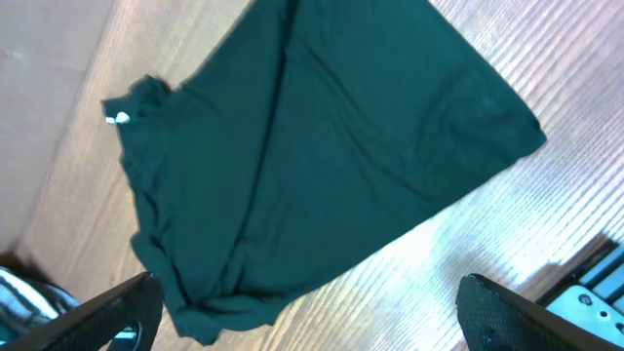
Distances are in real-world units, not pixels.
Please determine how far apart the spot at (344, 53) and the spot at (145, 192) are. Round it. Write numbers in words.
Thirty-nine centimetres
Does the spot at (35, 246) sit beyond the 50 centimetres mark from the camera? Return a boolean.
True
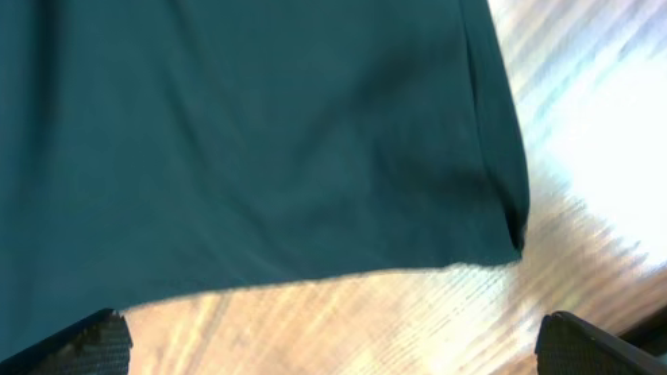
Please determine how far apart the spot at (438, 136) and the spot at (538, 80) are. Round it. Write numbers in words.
Five centimetres
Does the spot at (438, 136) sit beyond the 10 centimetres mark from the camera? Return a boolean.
True
